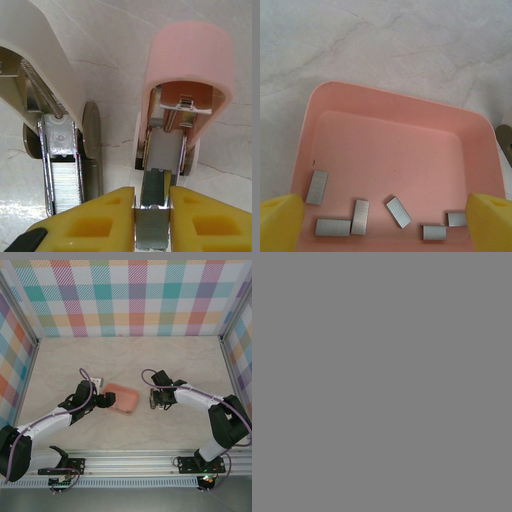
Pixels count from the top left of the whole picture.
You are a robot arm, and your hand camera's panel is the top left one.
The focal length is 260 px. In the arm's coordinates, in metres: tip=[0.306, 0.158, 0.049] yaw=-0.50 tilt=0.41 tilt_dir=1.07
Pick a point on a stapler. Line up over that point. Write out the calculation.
Stapler: at (189, 58)
Going straight down, the gripper lands at: (151, 200)
Error right in the picture ≈ 0.009 m
Error up in the picture ≈ 0.047 m
Picture right, in the arm's axes = (cos(yaw), sin(yaw)) = (cos(-0.50), sin(-0.50)) = (0.878, -0.479)
Picture up, in the arm's axes = (-sin(yaw), cos(yaw)) = (0.479, 0.878)
Move = error right × picture right + error up × picture up = 0.009 × (0.878, -0.479) + 0.047 × (0.479, 0.878) = (0.030, 0.037) m
Goal = tip + move = (0.306, 0.158) + (0.030, 0.037) = (0.336, 0.195) m
Length of the move = √(0.030² + 0.037²) = 0.048 m
Lined up before the move (within 0.02 m)? 0.048 ≥ 0.02, so no
